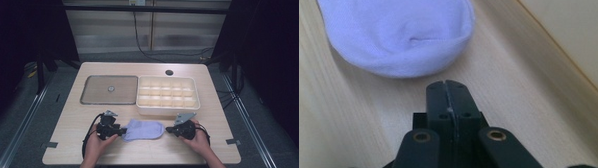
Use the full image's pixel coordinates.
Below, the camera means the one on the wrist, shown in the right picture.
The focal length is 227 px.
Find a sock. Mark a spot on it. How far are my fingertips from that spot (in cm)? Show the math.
Where the fingertips would meet: pixel (442, 99), depth ≈ 11.2 cm
Sock: pixel (392, 19), depth ≈ 13.3 cm
Forward = object depth − fingertip depth = 13.3 − 11.2 = 2.1 cm
Right of the fingertips ≈ -2.8 cm
Down from the fingertips ≈ -4.6 cm
Distance = √(forward² + right² + down²) = √(2.1² + (-2.8)² + (-4.6)²) = 5.8 cm
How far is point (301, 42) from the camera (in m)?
0.137
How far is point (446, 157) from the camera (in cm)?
7.0
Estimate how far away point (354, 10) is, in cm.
13.4
